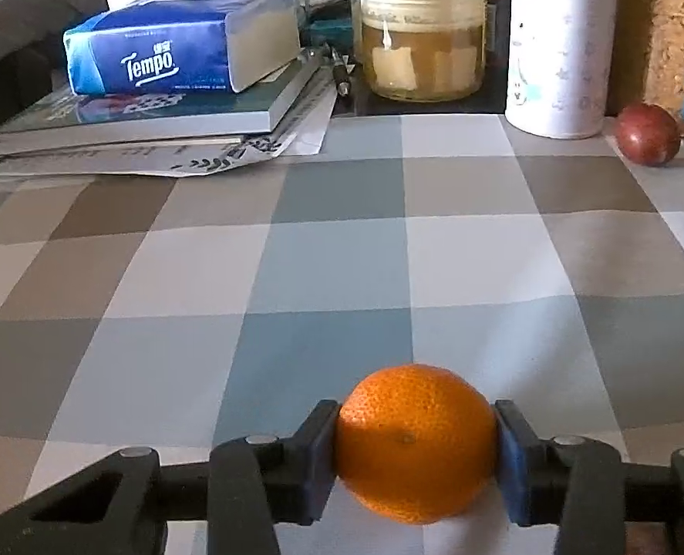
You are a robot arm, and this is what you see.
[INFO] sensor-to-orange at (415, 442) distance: 4.9 inches
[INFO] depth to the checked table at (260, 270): 9.5 inches
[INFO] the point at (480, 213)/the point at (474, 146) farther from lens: the point at (474, 146)
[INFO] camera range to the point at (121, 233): 10.9 inches
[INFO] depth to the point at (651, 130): 10.8 inches
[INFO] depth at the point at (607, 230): 9.6 inches
